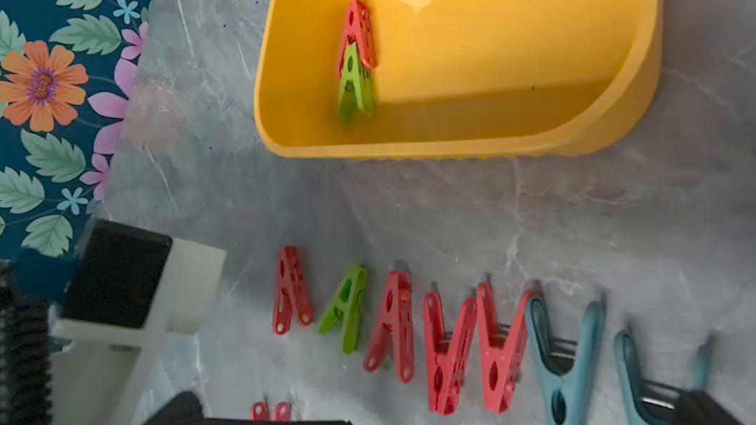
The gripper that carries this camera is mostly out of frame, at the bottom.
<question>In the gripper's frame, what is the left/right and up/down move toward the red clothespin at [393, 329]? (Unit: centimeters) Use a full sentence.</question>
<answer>The in-plane displacement from the gripper axis to the red clothespin at [393, 329] amounts to 1.9 centimeters left and 12.1 centimeters down.</answer>
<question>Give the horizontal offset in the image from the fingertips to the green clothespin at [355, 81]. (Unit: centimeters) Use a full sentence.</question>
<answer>Relative to the jaws, the side-to-side position of the green clothespin at [355, 81] is 5.0 centimeters left.</answer>
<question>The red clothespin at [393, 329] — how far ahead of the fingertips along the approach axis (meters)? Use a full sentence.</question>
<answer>Depth-wise, along the approach, the red clothespin at [393, 329] lies in front of the fingers by 0.138 meters.</answer>
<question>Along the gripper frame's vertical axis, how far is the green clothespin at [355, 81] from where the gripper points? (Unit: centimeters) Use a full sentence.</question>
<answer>The up/down move of the end effector in its own frame that lines it up with the green clothespin at [355, 81] is 2.2 centimeters down.</answer>
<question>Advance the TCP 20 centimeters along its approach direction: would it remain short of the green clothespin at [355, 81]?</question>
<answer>Yes.</answer>
